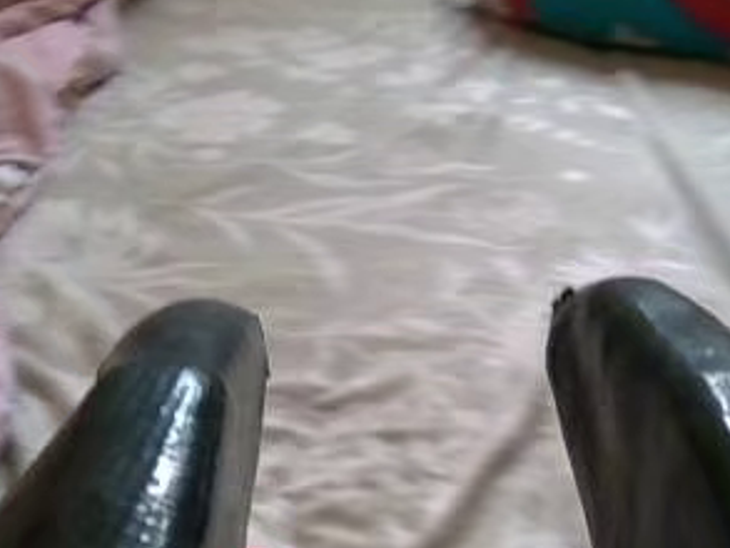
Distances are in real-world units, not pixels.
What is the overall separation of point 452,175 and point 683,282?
0.211 meters

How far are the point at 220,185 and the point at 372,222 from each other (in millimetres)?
127

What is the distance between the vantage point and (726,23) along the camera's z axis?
39.69 inches

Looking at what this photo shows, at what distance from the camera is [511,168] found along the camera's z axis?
33.07 inches

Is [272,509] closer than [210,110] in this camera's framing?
Yes

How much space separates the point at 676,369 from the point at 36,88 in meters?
0.793

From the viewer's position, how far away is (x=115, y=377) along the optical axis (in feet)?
0.245

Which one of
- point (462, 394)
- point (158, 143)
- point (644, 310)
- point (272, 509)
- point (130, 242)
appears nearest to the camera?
point (644, 310)

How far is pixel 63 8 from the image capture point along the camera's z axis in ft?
3.177

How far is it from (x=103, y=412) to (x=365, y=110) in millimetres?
860

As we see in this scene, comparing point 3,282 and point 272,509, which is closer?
point 272,509

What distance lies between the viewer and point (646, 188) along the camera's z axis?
0.820 m

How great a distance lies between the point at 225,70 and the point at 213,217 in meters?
0.273

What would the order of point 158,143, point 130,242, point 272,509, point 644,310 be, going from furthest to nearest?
point 158,143 → point 130,242 → point 272,509 → point 644,310

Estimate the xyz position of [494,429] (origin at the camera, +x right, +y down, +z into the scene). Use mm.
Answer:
(73, 89, 566)

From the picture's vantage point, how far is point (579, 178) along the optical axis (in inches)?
32.75

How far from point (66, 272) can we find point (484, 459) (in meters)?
0.311

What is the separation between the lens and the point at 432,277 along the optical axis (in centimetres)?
69.6

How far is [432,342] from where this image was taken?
0.634 meters

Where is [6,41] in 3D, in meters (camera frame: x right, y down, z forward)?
(-0.298, -0.192, 0.853)

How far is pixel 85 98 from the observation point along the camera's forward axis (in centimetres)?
90.1

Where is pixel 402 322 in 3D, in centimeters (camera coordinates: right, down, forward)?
(2.4, 3.2, 65.1)

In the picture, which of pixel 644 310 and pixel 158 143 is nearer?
pixel 644 310
